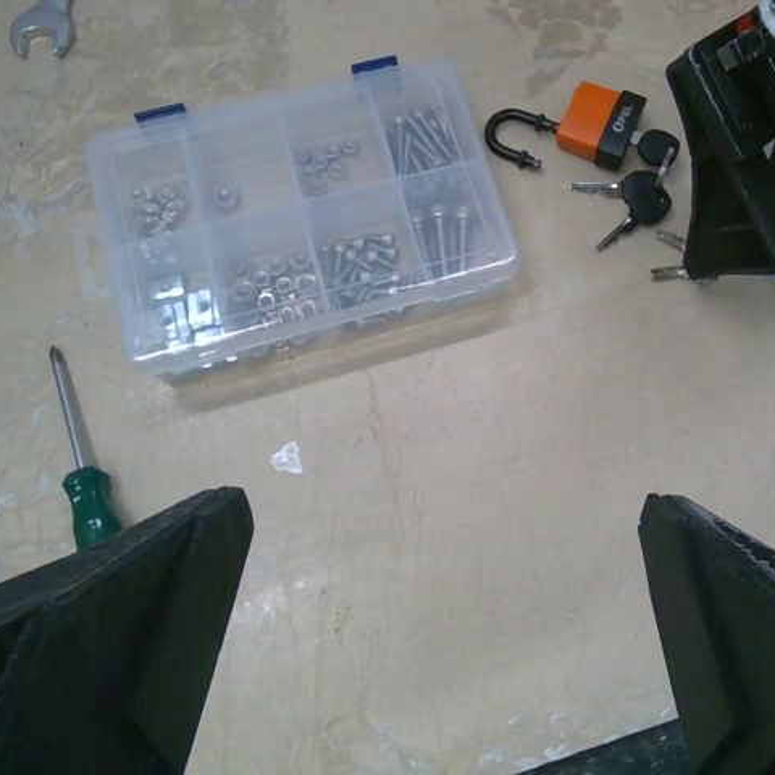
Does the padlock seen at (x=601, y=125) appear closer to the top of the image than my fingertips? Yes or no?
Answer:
Yes.
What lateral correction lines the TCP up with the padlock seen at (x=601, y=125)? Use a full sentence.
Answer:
The left/right displacement of the padlock seen at (x=601, y=125) relative to the tool tip is 3.1 in right.
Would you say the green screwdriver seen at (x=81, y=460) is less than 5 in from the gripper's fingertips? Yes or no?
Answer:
No
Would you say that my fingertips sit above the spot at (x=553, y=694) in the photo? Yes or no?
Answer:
Yes.
